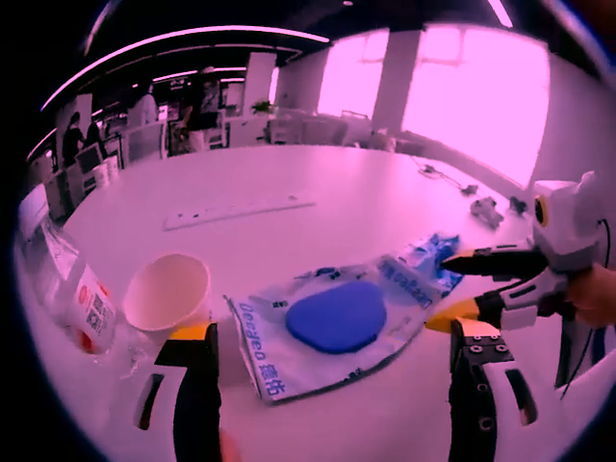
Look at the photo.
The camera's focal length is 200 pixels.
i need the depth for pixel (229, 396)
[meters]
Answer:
0.114
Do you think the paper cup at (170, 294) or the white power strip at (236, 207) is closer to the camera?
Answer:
paper cup
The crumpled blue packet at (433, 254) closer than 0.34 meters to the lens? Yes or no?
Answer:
yes
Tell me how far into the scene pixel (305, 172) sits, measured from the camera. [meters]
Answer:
0.566
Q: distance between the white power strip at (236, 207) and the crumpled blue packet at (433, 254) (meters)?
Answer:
0.340
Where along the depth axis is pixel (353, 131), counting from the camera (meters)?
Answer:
1.965
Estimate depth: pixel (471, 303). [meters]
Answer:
0.135
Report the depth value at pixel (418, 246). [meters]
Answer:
0.320
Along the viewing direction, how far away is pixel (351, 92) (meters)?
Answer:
2.935
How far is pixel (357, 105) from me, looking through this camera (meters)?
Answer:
2.943
